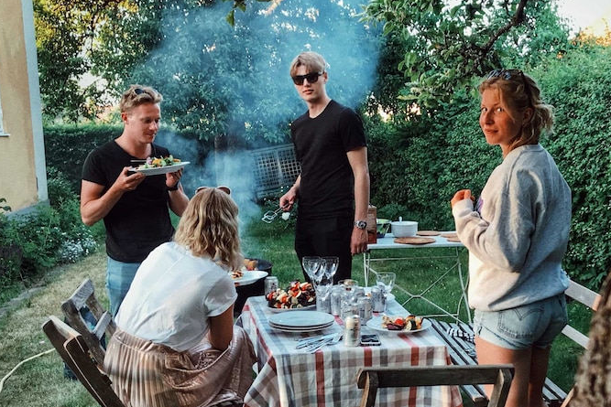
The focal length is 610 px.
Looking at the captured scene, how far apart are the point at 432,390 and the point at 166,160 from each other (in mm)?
2085

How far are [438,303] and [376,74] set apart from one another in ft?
22.2

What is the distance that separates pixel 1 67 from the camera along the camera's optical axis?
9052 mm

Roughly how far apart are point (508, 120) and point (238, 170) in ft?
32.0

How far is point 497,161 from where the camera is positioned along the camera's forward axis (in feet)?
26.0

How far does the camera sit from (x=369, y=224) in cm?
448

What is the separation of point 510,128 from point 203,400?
71.5 inches

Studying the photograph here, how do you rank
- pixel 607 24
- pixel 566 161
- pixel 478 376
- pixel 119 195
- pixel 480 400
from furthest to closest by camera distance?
pixel 607 24 > pixel 566 161 > pixel 119 195 > pixel 480 400 > pixel 478 376

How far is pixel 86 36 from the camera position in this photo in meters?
16.0

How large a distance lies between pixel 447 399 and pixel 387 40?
33.1ft

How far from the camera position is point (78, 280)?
773 cm

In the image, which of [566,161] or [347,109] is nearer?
[347,109]

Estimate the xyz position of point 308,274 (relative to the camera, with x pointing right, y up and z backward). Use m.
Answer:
(0.02, -0.41, -3.48)

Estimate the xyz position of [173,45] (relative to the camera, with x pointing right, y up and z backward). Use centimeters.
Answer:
(-235, 281, -1080)

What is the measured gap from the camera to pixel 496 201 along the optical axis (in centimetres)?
233

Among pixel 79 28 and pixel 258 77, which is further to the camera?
pixel 79 28

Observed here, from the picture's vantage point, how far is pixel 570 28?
1465 centimetres

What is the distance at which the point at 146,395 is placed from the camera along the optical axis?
2.72 meters

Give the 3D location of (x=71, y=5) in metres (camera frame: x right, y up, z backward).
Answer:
(-6.33, 5.39, -16.41)

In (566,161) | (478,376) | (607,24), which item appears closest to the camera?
(478,376)

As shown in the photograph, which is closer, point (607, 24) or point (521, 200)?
point (521, 200)

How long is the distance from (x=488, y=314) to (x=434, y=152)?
7.59 m

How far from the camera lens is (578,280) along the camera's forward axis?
20.1 feet
